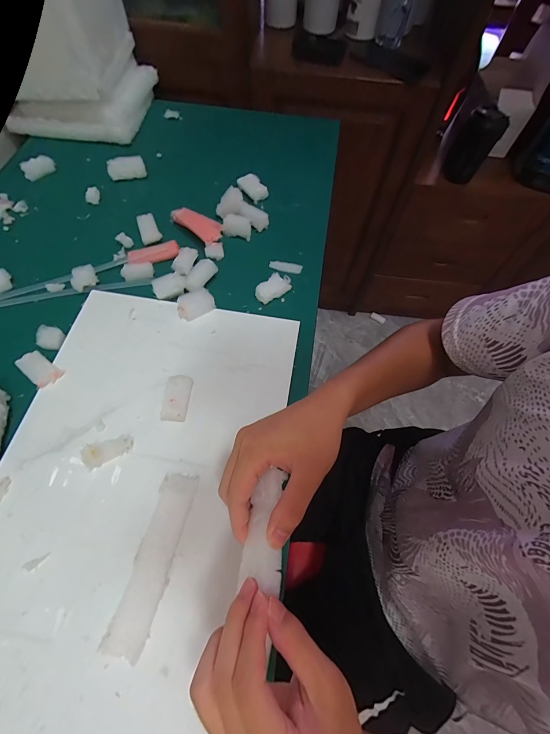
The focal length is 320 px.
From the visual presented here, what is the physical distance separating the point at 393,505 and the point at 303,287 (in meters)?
0.317

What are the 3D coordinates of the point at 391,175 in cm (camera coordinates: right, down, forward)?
(30.8, -50.2, 85.4)

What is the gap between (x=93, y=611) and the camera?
30.0 centimetres

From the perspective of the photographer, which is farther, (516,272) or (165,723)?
(516,272)

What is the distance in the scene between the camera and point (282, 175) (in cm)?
56.6

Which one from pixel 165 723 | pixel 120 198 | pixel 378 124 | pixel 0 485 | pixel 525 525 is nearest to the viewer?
pixel 525 525

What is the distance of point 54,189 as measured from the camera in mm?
549

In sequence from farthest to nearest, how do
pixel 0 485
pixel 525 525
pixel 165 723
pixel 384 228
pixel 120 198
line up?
pixel 384 228 → pixel 120 198 → pixel 0 485 → pixel 165 723 → pixel 525 525

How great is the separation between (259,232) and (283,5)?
1.861 ft

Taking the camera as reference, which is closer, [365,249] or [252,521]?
[252,521]

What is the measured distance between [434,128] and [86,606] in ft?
3.736

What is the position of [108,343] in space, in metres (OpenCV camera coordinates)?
(-0.217, -0.031, 0.423)

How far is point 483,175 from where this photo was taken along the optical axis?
878 millimetres

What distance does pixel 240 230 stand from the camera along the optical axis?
51.8cm

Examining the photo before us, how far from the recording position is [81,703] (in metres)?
0.269

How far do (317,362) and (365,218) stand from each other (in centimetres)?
52.6

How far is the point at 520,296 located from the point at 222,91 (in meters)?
0.791

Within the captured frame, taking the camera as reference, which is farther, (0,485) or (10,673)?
(0,485)

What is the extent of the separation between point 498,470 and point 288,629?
19.5 cm

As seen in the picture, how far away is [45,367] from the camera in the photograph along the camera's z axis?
15.60 inches

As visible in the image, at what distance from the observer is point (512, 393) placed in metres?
0.267

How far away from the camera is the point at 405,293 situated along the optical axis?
1210mm

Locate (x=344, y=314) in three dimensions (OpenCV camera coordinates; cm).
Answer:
(28.8, -21.6, 134.0)
